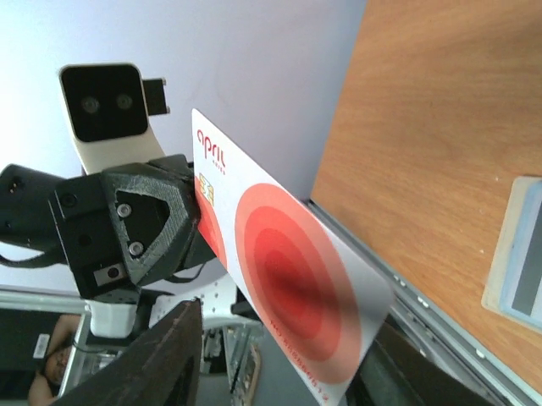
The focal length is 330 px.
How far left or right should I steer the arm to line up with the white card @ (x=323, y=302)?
1.2 cm to the right
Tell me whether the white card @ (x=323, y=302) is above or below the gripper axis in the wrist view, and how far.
1.7 cm up
